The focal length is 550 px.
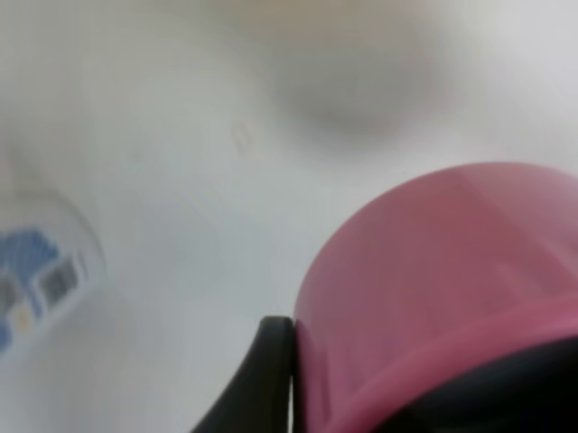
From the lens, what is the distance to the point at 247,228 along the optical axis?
0.242 meters

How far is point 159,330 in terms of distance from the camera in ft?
0.871

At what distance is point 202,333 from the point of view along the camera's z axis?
0.263m

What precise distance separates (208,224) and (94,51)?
3.32 inches

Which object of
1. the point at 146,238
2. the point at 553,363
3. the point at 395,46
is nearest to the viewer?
the point at 553,363

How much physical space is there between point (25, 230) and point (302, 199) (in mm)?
115

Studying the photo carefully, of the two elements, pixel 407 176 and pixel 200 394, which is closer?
pixel 407 176

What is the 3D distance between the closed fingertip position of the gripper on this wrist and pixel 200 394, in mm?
172

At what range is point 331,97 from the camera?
0.716 feet

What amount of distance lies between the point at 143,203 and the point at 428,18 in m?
0.140

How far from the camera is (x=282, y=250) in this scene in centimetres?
24.3

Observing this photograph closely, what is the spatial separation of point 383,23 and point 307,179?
6.8cm

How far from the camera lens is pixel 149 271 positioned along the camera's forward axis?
0.839 feet

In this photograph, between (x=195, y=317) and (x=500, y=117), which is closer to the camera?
(x=500, y=117)

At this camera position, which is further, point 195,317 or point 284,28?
point 195,317

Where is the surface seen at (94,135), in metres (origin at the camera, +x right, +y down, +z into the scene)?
(-0.084, -0.035, 0.238)

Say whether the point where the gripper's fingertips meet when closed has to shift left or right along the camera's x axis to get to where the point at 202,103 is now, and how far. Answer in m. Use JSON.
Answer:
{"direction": "left", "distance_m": 0.039}

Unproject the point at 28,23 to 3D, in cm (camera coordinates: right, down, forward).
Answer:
(-10.6, -7.9, 22.5)

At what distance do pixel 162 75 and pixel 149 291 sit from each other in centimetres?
10.0

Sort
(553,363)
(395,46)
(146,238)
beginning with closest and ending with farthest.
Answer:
(553,363) < (395,46) < (146,238)

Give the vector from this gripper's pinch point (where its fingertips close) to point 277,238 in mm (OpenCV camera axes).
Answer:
(-8, -20, 121)

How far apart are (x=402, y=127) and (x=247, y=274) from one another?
94 millimetres

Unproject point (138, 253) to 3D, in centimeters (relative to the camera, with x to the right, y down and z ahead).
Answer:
(-7.0, 1.6, 25.3)

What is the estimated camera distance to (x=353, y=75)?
21.5 centimetres

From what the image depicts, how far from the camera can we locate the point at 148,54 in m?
0.222

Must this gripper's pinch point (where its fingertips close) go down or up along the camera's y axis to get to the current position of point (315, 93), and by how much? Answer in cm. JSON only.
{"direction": "up", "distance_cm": 7.9}

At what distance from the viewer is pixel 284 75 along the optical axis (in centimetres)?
21.8
